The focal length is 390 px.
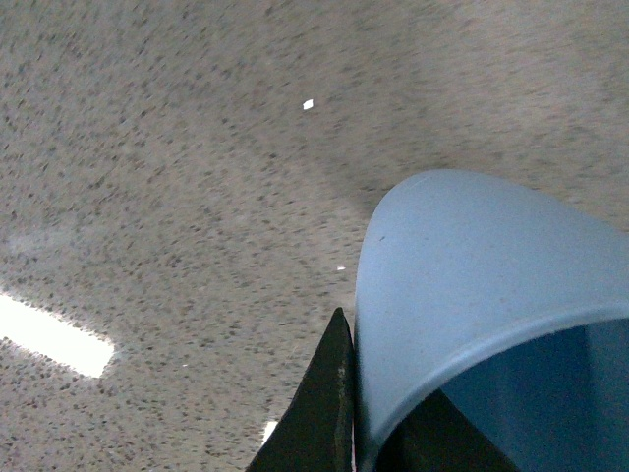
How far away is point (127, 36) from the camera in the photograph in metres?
0.185

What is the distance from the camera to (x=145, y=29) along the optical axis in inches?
7.29

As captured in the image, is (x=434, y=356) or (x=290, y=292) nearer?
(x=434, y=356)

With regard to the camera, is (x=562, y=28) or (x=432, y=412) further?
(x=562, y=28)

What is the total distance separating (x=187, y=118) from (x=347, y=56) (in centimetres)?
8.4

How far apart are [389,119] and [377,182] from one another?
0.032 meters

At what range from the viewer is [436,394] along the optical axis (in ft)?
0.227

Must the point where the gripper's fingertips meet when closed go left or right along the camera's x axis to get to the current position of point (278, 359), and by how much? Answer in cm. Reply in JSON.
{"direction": "left", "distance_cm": 2.7}

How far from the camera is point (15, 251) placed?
186 millimetres

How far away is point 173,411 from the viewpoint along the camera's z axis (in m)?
0.195

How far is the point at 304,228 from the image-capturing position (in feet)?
0.640

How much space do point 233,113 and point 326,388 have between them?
0.507ft

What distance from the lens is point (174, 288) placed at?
192mm

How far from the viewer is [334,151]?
19.4cm

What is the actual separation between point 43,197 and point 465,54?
21.9 cm

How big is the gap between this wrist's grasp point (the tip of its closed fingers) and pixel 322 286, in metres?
0.095

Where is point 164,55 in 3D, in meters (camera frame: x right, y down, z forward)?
(-0.072, -0.089, 0.186)

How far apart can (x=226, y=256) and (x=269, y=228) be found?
0.083ft

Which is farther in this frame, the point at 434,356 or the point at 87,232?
the point at 87,232

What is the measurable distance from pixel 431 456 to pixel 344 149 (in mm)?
158

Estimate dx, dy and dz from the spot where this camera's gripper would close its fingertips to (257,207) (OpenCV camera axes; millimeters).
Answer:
(-36, -38, 91)

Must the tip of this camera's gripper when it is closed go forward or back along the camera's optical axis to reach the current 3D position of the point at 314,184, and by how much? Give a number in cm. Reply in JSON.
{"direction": "forward", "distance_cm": 9.3}

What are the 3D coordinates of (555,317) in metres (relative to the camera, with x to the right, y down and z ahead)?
(0.034, 0.011, 0.055)

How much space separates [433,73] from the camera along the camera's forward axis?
0.196 meters

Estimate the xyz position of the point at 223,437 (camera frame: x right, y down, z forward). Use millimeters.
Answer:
(-46, 99, 197)
